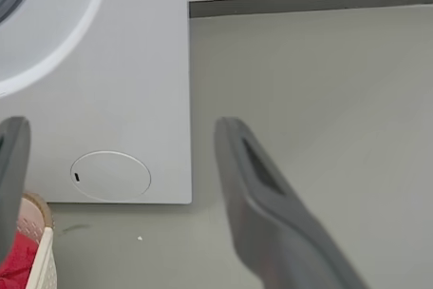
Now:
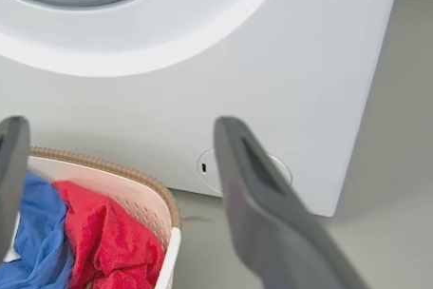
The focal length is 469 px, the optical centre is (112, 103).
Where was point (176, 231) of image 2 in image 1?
[47, 230]
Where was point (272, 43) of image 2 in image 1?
[107, 58]
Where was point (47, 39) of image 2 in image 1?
out of view
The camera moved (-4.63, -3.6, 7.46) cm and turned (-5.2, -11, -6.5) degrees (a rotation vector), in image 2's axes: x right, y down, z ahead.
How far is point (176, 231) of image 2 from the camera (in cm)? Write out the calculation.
In image 1: (47, 230)
Lens distortion: small
Corrected for the turn = (47, 230) rotated by (5.2, 11, 6.5) degrees = (127, 181)
Parallax in y = 181 - 231 = -50 px
Pixels from centre = 181 - 103 = 78 px
Depth = (focal length * move down - pixels from centre * move ahead) / parallax = (469 * (-3.6) - 78 * 7.46) / (-50) = (-1688.4 - 581.88) / (-50) = -2270.28 / (-50) = 45.4 cm
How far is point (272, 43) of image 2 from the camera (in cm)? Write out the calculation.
In image 1: (107, 58)
Lens distortion: small
Corrected for the turn = (107, 58) rotated by (5.2, 11, 6.5) degrees = (206, 18)
Parallax in x = 206 - 272 = -66 px
Pixels from centre = 206 - 112 = 94 px
Depth = (focal length * move right - pixels from centre * move ahead) / parallax = (469 * (-4.63) - 94 * 7.46) / (-66) = (-2171.47 - 701.24) / (-66) = -2872.71 / (-66) = 43.5 cm
